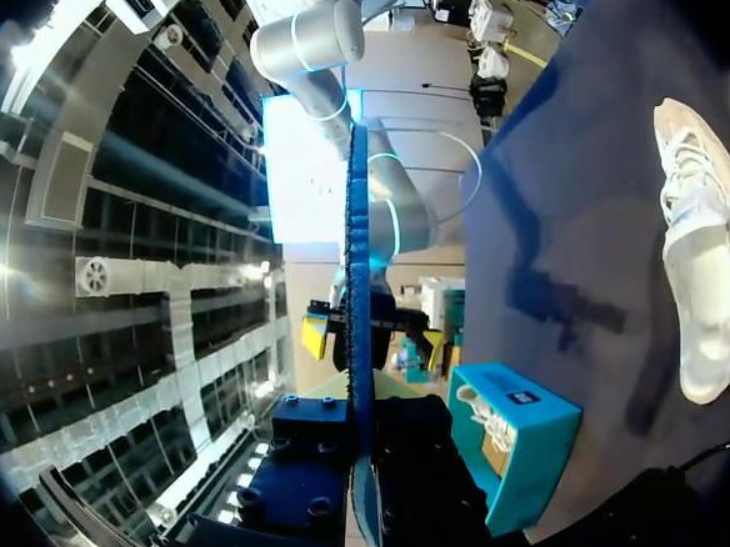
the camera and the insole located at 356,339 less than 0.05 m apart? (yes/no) no
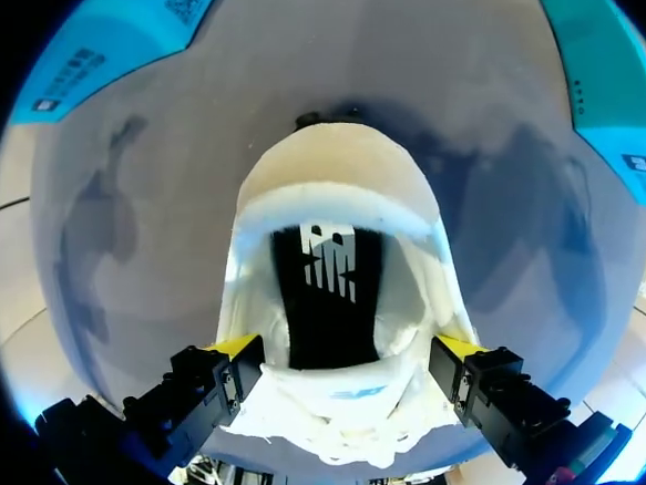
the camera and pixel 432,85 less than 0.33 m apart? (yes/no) yes
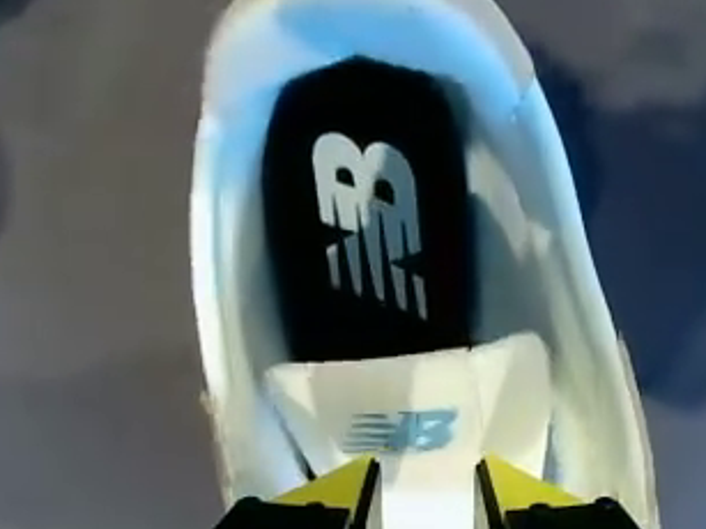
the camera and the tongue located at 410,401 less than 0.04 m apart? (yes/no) no
